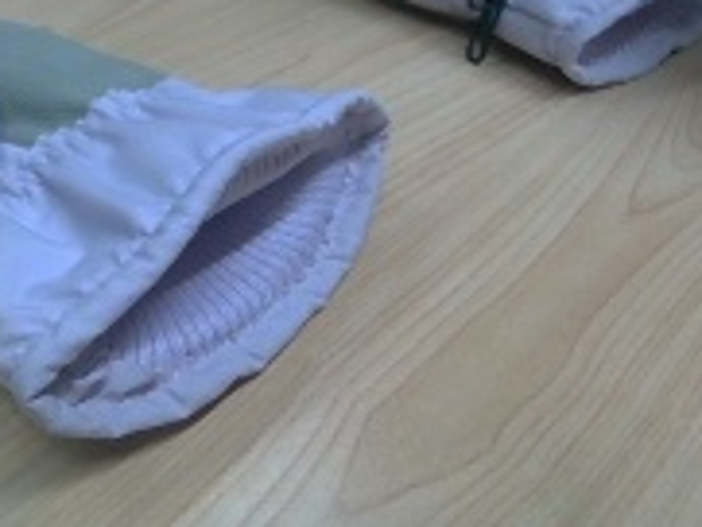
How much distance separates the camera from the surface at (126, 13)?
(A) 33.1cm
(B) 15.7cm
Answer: (A) 33.1cm
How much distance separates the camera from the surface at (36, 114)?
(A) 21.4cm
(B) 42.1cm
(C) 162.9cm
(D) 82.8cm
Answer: (A) 21.4cm
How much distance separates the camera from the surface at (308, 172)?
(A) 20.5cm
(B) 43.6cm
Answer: (A) 20.5cm
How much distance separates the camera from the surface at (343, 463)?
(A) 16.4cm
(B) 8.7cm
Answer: (A) 16.4cm
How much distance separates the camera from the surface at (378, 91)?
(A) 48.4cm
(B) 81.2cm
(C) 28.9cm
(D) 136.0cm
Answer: (C) 28.9cm
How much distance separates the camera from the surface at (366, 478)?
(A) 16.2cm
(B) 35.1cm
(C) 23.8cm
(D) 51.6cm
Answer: (A) 16.2cm
